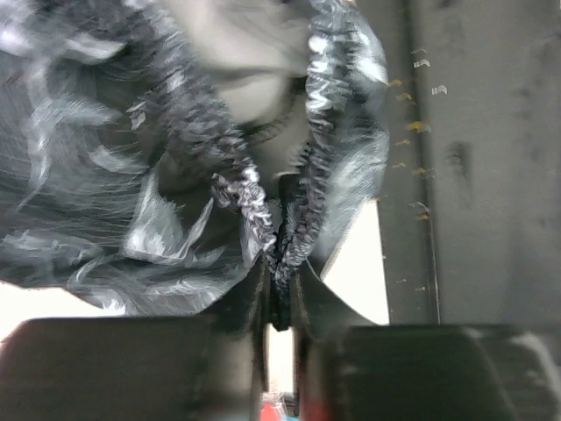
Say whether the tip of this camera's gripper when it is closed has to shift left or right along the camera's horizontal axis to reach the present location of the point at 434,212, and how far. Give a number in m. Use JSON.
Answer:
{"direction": "right", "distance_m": 0.081}

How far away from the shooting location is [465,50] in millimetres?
157

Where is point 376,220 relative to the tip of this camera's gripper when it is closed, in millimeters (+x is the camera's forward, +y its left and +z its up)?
(43, -52, 14)

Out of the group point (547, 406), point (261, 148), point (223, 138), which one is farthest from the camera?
point (261, 148)

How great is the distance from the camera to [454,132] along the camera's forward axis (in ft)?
0.55

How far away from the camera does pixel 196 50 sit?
149 mm

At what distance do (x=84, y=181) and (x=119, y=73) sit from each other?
56 mm

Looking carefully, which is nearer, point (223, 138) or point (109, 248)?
point (223, 138)

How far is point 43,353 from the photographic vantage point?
3.2 cm

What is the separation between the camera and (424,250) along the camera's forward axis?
0.19 m

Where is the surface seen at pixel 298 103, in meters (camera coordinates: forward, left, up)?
(0.170, -0.006, 0.054)

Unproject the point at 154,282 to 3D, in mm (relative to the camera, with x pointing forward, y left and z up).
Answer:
(179, 68, -37)

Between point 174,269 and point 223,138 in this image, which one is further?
point 174,269

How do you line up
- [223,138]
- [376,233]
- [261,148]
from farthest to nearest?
[376,233], [261,148], [223,138]

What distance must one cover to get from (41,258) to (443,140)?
0.22m

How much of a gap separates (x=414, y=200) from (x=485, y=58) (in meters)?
0.07

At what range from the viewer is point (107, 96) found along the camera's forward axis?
161 millimetres

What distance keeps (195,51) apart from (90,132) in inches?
2.57

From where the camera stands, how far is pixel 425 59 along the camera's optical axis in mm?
164

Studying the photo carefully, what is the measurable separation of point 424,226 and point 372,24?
0.11m

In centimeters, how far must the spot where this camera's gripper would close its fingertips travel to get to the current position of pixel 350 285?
7.3

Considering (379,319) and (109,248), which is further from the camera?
(379,319)

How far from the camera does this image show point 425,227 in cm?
18.6

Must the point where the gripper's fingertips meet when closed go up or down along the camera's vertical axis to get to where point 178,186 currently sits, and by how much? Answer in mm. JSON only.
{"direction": "up", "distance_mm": 32}

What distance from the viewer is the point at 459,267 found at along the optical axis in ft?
0.60

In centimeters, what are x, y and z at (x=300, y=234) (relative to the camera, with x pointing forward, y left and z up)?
(13.0, -0.5, -0.8)

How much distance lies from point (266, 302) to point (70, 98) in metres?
0.14
